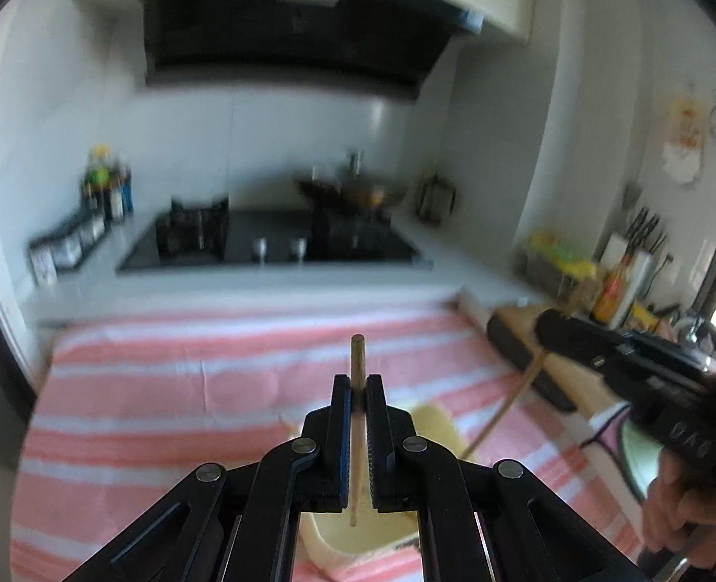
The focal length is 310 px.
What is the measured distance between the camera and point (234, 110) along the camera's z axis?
2.689ft

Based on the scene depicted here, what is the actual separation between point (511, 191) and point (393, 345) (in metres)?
0.61

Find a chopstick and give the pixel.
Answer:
(356,369)

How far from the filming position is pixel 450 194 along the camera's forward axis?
104.4cm

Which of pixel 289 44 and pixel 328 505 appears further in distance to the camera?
pixel 289 44

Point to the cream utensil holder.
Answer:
(358, 534)

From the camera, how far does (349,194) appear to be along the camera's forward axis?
70.2cm

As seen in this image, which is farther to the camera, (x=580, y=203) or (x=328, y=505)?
(x=580, y=203)

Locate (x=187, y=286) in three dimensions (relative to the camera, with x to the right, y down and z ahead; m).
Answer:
(-0.321, -0.012, 0.519)

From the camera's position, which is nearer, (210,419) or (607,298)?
(210,419)

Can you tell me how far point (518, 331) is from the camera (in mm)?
549

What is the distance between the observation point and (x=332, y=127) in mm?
958

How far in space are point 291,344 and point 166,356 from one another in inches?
8.64

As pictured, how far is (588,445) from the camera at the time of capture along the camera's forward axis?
1.150 feet

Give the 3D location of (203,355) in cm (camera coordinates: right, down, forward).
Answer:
(-25.3, 10.4, 45.3)

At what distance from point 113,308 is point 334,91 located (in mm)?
918

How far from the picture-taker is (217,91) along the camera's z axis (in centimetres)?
76.4

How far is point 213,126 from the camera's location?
822 mm

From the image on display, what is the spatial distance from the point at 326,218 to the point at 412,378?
1.603ft
